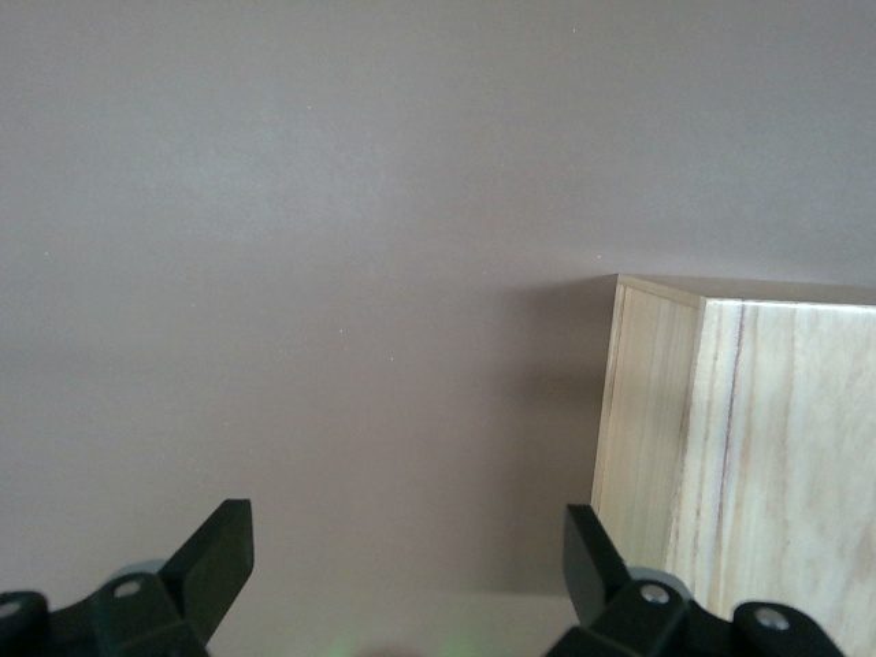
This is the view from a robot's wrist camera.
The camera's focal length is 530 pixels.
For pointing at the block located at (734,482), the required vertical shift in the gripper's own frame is down.
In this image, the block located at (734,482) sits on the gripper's right.
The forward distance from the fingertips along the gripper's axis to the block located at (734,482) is 0.244 m.
